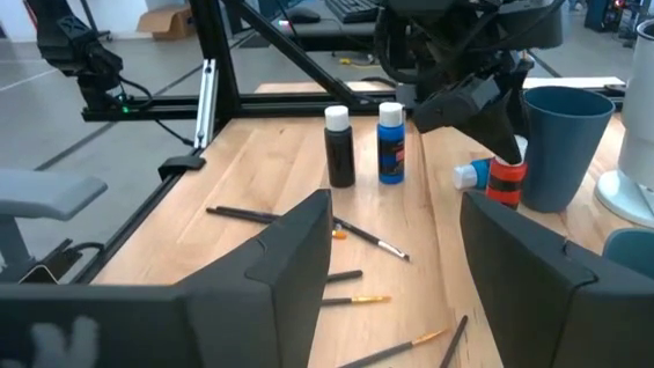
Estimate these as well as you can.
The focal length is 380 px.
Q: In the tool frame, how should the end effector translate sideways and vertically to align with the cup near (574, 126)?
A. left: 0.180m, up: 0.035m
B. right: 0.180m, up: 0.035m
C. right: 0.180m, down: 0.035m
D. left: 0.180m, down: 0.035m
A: C.
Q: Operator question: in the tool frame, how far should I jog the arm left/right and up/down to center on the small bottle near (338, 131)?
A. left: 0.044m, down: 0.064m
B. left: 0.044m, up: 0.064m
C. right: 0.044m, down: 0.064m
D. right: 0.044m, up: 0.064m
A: A.
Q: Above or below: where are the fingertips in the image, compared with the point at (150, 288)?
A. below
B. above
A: B.
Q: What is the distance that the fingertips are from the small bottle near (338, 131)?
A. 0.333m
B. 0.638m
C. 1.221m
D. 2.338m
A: A.
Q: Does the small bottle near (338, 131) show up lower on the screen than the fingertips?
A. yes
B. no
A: B.
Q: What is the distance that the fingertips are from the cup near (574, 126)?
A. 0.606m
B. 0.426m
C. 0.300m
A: C.
